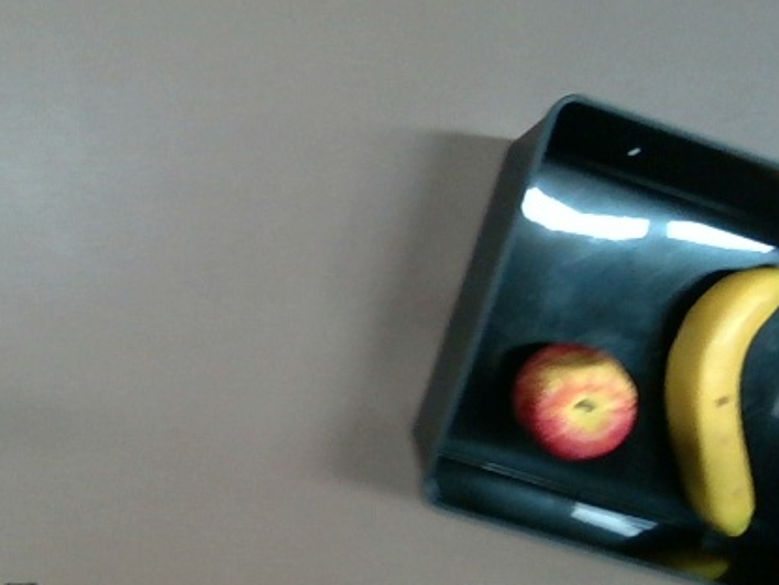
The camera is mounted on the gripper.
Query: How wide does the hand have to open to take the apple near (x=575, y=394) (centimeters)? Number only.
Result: 7.5
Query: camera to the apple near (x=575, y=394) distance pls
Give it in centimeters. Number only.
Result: 44.3
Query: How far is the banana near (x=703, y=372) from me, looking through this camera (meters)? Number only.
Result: 0.472
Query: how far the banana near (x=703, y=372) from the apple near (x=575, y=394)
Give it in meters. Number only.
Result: 0.100
